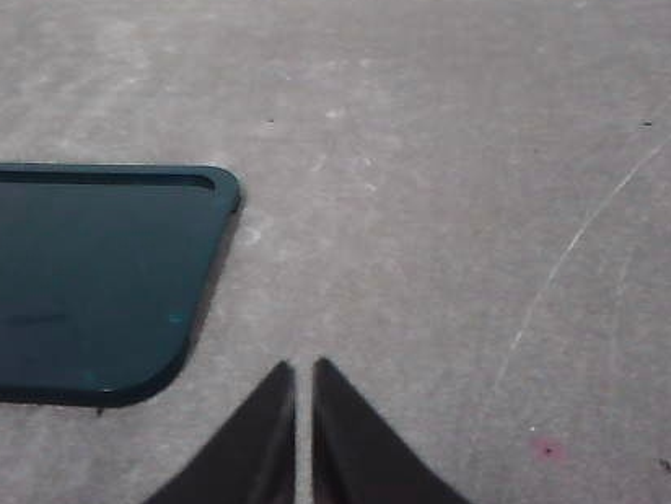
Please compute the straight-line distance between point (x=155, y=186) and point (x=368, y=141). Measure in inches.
5.0 in
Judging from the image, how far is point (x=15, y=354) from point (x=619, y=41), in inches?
18.4 in
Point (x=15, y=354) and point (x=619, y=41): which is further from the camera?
Point (x=619, y=41)
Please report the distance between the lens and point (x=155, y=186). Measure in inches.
15.4 in
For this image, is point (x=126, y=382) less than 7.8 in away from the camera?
No
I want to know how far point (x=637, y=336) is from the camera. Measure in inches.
11.8 in
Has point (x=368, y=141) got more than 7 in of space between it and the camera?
Yes
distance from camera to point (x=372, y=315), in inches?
12.2 in
